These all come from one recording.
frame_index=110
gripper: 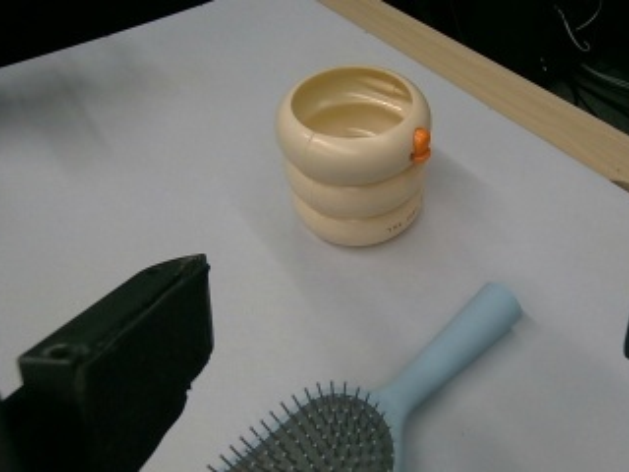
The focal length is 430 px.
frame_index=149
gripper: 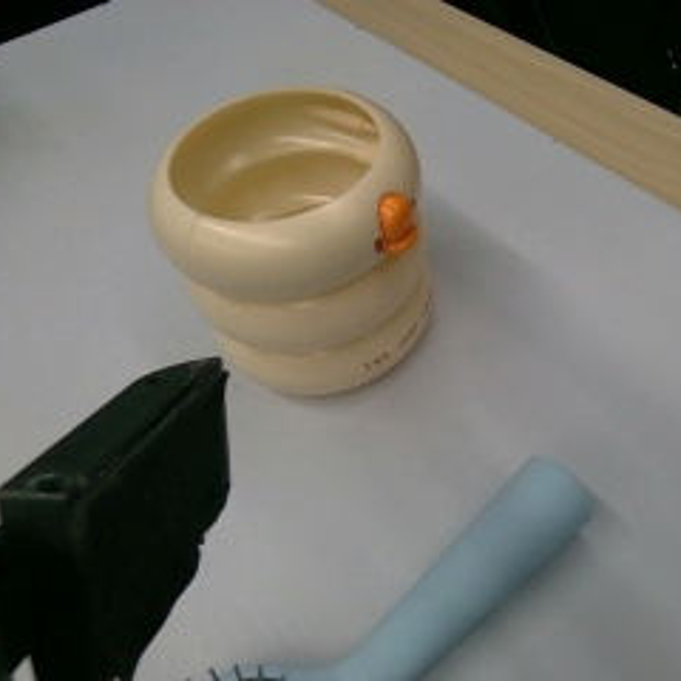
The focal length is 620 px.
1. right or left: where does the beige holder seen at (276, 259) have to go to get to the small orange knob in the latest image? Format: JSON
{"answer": "right"}
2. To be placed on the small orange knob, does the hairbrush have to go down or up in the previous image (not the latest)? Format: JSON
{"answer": "up"}
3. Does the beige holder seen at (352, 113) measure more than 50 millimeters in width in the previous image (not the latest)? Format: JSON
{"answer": true}
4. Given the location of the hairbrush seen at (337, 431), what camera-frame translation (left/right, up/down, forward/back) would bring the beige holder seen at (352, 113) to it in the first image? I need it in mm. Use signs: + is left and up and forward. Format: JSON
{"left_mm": 4, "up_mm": -194, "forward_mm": -89}
